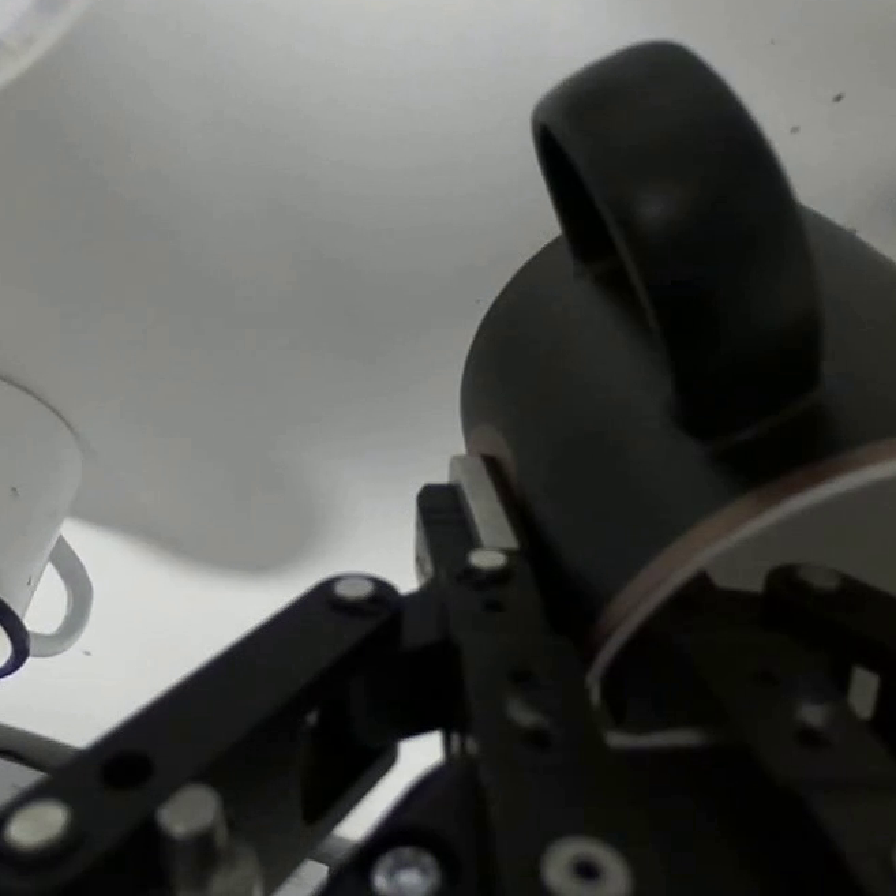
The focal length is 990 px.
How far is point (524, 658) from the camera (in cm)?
10.1
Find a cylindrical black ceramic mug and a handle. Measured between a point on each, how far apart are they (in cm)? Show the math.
Cylindrical black ceramic mug: at (746, 409), depth: about 11.7 cm
Handle: at (674, 205), depth: about 11.2 cm
Offset in the image plane: about 2.5 cm
Depth offset = 11.7 - 11.2 = 0.5 cm
Distance = sqrt(offset in the image plane^2 + depth offset^2) = sqrt(2.5^2 + 0.5^2) = 2.5 cm
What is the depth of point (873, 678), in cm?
11.0
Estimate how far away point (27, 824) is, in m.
0.085
